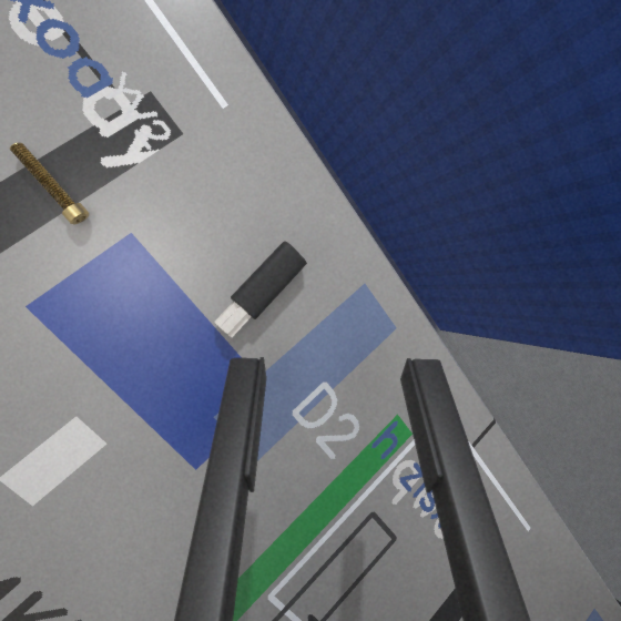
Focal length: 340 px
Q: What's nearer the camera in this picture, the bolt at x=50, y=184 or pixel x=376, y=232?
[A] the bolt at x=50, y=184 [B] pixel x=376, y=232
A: A
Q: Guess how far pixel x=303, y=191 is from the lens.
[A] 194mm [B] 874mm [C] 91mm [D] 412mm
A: A
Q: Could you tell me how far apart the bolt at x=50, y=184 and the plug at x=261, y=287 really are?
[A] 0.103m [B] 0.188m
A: A
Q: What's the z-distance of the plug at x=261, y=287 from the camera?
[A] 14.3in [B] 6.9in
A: B
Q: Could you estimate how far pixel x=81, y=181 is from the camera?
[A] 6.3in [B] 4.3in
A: A
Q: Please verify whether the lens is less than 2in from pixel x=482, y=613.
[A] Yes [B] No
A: B
